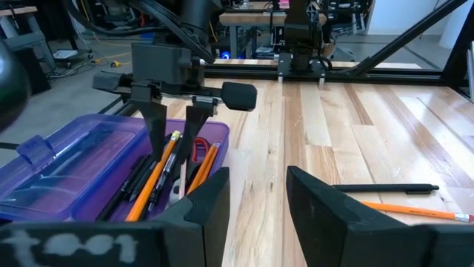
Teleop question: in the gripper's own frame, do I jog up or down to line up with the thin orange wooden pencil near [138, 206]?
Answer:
down
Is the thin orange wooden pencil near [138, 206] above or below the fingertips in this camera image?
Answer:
below
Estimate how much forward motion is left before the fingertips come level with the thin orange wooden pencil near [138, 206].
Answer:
13.6 centimeters
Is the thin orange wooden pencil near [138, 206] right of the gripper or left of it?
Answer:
left
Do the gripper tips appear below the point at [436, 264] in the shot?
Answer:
no
